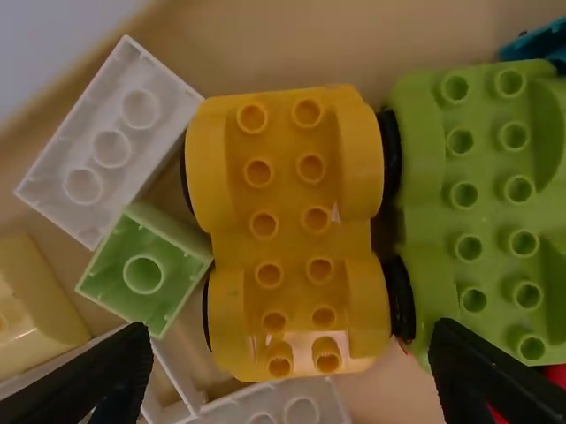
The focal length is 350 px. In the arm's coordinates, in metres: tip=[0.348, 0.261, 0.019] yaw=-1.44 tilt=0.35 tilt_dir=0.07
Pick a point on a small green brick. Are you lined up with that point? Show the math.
Small green brick: pixel (142, 274)
Where the gripper would land: (291, 314)
Offset right in the image ≈ -0.049 m
Offset up in the image ≈ 0.012 m
Image right, in the arm's axes = (cos(yaw), sin(yaw)) = (cos(-1.44), sin(-1.44)) = (0.130, -0.991)
Image up, in the arm's axes = (-sin(yaw), cos(yaw)) = (0.991, 0.130)
Move = offset right × image right + offset up × image up = -0.049 × (0.130, -0.991) + 0.012 × (0.991, 0.130) = (0.006, 0.050) m
New position = tip + move = (0.348, 0.261) + (0.006, 0.050) = (0.354, 0.311) m
Length of the move = √(0.006² + 0.050²) = 0.050 m
Lined up (within 0.02 m)? 0.050 ≥ 0.02, so no
